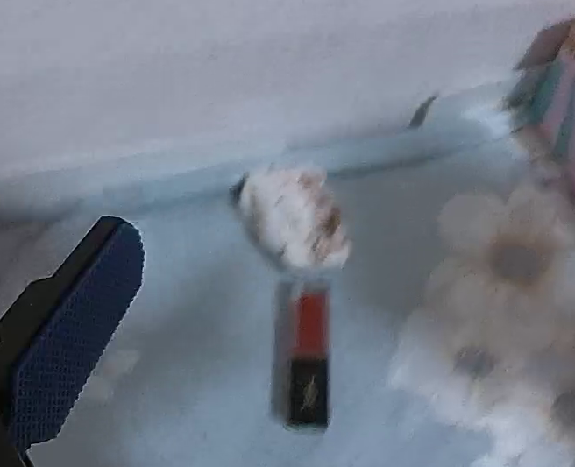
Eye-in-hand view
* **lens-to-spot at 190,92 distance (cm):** 33
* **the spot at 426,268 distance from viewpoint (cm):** 38
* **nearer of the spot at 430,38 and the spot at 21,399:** spot at 21,399
